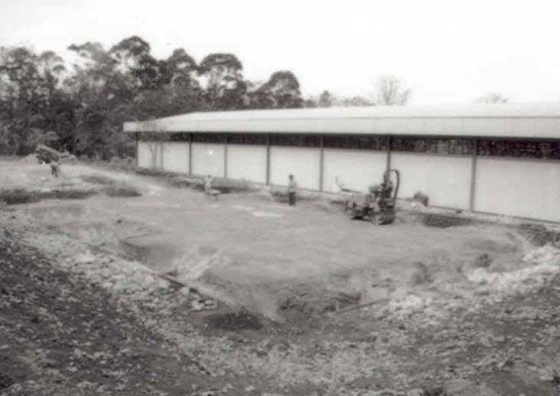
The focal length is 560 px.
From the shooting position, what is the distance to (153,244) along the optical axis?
45.3 feet

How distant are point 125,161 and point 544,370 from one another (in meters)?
38.4

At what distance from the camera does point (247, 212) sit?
19257mm

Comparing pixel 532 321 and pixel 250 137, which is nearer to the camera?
pixel 532 321

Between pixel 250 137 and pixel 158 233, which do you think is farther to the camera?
pixel 250 137

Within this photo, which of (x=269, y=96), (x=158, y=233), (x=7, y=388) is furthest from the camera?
(x=269, y=96)

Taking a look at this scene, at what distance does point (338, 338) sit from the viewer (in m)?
8.94

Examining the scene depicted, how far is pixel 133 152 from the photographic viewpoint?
163ft

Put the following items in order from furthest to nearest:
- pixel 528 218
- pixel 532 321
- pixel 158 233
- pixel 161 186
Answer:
pixel 161 186
pixel 528 218
pixel 158 233
pixel 532 321

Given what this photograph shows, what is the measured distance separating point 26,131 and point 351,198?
1484 inches

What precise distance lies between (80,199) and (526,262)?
15653mm

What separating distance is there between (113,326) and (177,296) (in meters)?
2.15

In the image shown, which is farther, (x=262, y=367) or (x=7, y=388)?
(x=262, y=367)

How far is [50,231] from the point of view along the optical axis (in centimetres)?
1511

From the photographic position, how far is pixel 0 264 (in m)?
9.83

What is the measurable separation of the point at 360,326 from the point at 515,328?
2428 millimetres

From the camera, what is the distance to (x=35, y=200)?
828 inches

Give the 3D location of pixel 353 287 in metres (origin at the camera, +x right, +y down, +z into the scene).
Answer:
(1.43, 1.75, 10.98)

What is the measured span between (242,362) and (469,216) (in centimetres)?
1302

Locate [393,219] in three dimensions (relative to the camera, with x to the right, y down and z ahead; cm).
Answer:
(362, 69, 1789)

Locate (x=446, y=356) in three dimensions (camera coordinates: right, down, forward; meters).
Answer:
(2.36, 2.25, 7.99)

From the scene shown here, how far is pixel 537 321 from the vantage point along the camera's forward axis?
9108 millimetres

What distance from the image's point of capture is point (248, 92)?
2404 inches
